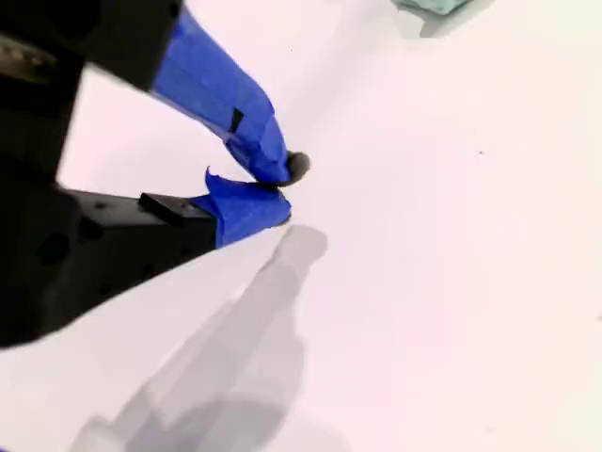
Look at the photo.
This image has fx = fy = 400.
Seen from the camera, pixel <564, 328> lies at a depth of 116 mm.
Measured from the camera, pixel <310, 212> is 189 mm away.
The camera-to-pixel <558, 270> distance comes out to 127 mm.
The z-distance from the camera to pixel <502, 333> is 121 mm.
